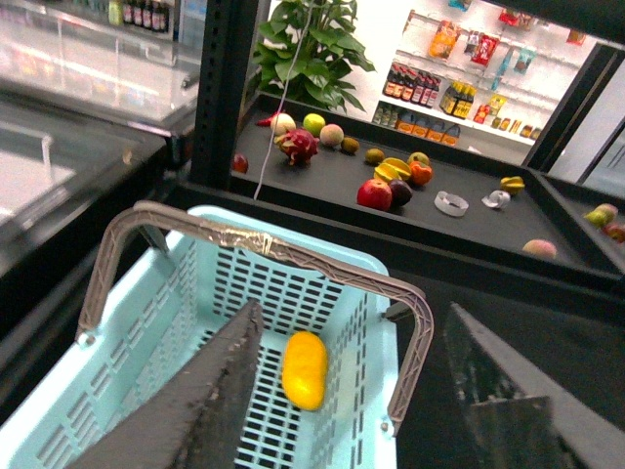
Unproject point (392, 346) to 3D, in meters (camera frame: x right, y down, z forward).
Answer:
(0.085, 0.112, 0.411)

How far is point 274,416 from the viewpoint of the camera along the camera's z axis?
20.93 inches

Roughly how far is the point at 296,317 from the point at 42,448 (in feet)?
1.210

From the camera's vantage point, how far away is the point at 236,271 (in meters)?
0.581

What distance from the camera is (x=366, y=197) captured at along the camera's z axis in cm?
107.1

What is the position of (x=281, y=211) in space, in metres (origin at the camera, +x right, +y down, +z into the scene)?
(-0.064, -0.061, 0.832)

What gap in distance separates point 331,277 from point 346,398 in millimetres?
212

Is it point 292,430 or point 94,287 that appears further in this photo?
point 292,430

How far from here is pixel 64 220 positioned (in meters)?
0.503

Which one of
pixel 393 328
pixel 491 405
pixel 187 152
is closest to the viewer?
pixel 491 405

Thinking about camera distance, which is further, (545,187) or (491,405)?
(545,187)

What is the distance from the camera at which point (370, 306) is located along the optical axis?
0.499m

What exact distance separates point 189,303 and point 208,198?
0.312 meters

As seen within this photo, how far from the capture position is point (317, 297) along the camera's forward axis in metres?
0.586

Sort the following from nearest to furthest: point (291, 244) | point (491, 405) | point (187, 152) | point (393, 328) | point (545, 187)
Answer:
1. point (491, 405)
2. point (291, 244)
3. point (393, 328)
4. point (187, 152)
5. point (545, 187)

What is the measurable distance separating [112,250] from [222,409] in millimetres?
285

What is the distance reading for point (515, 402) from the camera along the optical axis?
0.071 meters

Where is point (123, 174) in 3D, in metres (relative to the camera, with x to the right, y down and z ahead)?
(-0.309, -0.108, 0.636)

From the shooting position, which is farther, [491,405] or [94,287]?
[94,287]

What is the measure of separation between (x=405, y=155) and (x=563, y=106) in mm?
888

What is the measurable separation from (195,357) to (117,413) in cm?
38.9

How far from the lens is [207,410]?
0.068 meters

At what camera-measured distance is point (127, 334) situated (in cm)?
38.2
